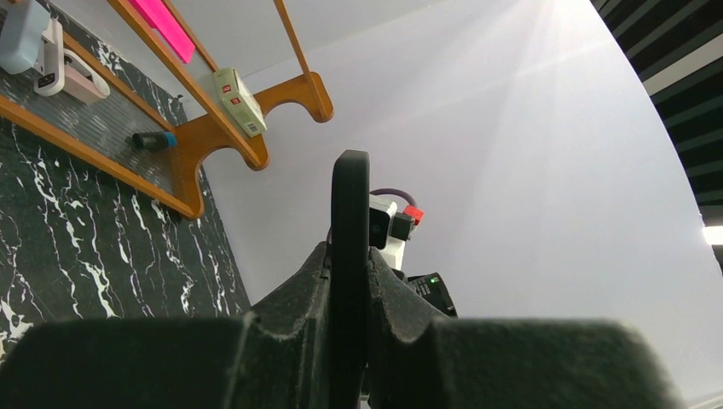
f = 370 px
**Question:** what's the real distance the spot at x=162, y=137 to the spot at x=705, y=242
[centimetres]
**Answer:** Looks like 105.6 centimetres.

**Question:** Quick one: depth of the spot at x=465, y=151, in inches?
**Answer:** 31.8 inches, roughly.

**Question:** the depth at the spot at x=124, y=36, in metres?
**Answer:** Looks like 0.623 metres.

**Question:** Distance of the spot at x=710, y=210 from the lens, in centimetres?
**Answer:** 190.7 centimetres, roughly.

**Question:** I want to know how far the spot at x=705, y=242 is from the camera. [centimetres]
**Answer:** Looks like 74.8 centimetres.

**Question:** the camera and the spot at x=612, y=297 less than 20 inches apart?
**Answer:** no

